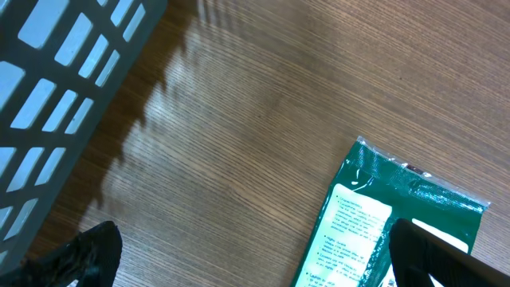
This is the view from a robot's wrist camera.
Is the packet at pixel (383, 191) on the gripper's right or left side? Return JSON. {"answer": "right"}
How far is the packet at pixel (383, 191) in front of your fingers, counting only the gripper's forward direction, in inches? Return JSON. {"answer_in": 4.6}
